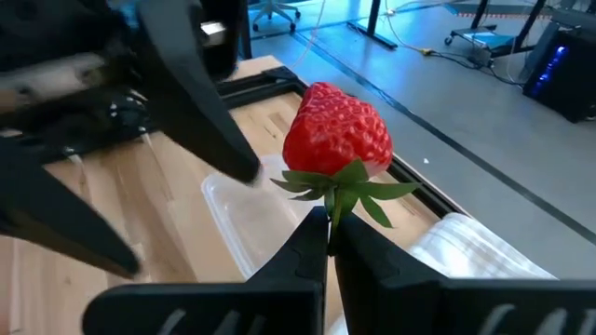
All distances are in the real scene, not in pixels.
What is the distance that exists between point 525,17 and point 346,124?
4730mm

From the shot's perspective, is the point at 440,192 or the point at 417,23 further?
the point at 417,23

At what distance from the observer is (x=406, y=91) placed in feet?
8.114

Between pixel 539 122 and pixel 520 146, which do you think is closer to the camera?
pixel 520 146

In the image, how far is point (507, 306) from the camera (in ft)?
0.117

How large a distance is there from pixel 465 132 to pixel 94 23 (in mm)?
2303

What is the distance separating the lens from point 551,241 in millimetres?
1441

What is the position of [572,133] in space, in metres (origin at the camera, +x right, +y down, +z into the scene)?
(1.901, -0.251, 2.130)

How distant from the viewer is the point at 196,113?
0.359ft

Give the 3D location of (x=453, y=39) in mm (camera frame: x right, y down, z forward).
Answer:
(1655, -1441, 3342)

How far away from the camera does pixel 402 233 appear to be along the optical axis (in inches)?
16.07

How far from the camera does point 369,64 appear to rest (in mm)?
2829

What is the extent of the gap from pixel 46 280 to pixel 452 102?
8.469 ft

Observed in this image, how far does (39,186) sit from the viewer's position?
76mm

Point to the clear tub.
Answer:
(248, 219)

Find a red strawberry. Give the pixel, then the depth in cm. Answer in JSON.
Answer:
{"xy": [337, 130], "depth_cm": 7.7}

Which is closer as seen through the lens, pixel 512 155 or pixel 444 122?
pixel 512 155

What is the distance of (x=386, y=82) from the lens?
8.467 feet

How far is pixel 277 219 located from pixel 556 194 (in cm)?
191.6
